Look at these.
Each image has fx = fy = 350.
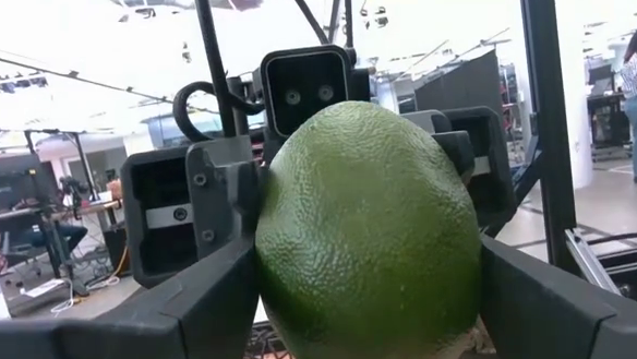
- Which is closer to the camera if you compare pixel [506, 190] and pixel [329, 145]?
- Pixel [329, 145].
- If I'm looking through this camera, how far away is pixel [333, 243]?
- 8 centimetres.
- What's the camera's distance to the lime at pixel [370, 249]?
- 8 centimetres.
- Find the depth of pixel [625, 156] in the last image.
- 385 centimetres.
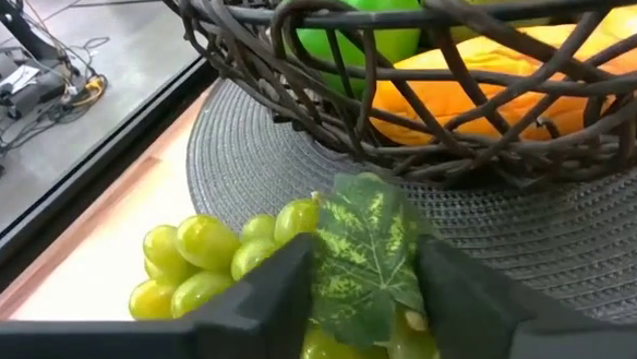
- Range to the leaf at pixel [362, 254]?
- 10 centimetres.
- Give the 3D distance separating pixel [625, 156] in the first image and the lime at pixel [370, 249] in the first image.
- 515 centimetres.
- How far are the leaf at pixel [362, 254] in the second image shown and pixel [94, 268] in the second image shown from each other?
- 17 centimetres.
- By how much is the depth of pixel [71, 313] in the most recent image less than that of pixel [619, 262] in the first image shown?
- 37 centimetres.
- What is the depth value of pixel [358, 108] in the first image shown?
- 10 centimetres.
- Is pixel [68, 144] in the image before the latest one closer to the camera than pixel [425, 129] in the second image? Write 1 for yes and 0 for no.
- 0
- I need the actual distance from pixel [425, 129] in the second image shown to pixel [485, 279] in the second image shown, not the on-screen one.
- 6 centimetres.
